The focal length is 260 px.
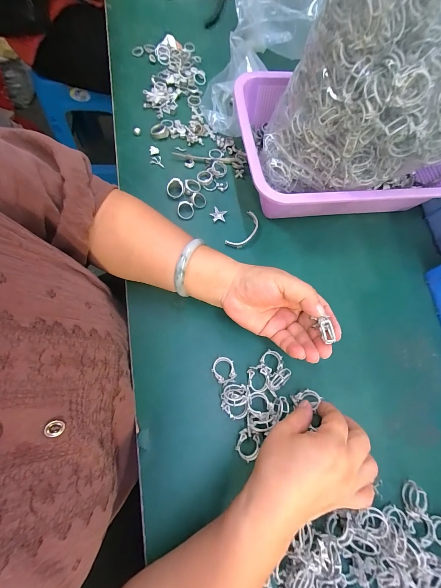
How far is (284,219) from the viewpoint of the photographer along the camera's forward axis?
15.05 inches

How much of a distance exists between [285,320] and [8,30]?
3.087 feet

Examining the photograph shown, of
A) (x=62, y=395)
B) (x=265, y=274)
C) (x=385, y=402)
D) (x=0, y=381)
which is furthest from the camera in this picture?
(x=385, y=402)

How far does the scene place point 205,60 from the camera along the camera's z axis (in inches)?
18.42

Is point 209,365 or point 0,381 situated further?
point 209,365

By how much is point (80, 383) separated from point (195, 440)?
135 millimetres

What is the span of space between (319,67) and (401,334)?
1.066ft

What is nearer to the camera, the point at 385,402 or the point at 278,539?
the point at 278,539

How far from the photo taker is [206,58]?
1.538 ft

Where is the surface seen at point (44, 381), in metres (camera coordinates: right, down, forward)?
(-0.122, 0.060, 0.181)

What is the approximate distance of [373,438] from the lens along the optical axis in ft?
0.97

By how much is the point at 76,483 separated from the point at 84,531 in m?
0.03

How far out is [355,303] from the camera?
0.35 metres

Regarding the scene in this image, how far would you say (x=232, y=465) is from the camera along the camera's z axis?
0.26m

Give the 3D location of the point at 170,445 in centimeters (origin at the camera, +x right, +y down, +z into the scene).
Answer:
(-5.2, 15.7, 26.8)

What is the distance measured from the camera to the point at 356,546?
25.1cm

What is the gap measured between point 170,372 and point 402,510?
28.7 centimetres

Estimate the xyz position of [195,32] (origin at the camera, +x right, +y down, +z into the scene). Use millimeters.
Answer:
(-47, -507, 501)

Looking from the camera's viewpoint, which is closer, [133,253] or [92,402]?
[92,402]

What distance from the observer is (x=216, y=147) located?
412mm

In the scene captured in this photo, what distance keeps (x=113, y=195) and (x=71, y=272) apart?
0.358 ft

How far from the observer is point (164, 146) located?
402mm

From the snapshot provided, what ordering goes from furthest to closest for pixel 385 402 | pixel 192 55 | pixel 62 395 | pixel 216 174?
pixel 192 55 → pixel 216 174 → pixel 385 402 → pixel 62 395
